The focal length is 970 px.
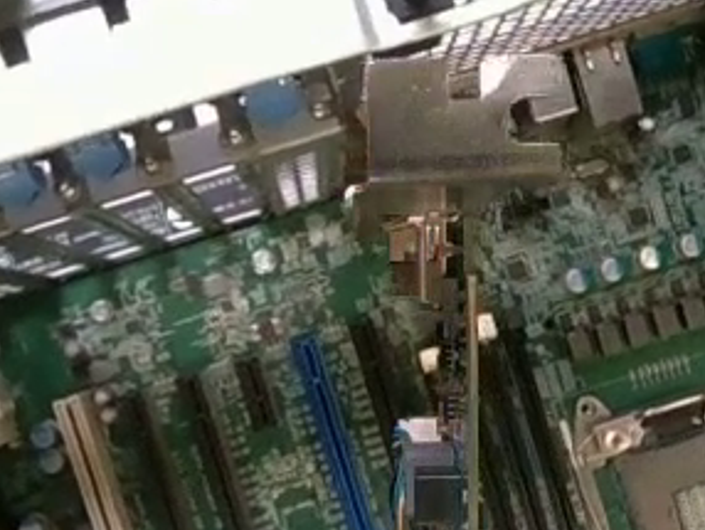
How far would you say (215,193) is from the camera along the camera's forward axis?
261 millimetres

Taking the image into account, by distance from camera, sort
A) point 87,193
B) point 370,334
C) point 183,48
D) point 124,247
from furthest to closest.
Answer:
point 370,334 > point 124,247 > point 87,193 > point 183,48

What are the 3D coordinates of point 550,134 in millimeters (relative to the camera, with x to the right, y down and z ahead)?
(68, -44, 339)

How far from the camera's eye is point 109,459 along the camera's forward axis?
1.079ft

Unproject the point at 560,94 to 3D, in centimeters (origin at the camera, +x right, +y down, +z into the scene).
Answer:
(6.5, -5.3, 31.4)

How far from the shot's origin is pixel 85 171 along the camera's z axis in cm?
22.0

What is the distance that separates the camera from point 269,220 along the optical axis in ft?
1.11

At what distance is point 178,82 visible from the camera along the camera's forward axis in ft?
0.62

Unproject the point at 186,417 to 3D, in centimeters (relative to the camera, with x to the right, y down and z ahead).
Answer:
(-5.7, 5.3, 33.1)

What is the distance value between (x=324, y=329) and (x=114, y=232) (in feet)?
0.29

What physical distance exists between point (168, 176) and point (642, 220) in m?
0.18

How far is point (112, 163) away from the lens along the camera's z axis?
0.22 meters

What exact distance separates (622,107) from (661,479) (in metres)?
0.13

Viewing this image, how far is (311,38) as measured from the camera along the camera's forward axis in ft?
0.62

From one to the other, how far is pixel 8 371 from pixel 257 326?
88 millimetres

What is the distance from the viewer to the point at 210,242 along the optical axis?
1.110 ft

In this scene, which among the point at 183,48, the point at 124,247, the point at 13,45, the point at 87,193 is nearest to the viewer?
the point at 183,48

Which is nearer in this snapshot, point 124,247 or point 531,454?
point 124,247

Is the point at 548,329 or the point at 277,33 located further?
the point at 548,329

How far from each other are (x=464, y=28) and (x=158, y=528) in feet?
0.69

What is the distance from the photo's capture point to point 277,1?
19.0 centimetres

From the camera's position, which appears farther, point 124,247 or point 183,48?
point 124,247

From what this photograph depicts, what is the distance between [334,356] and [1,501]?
126 millimetres
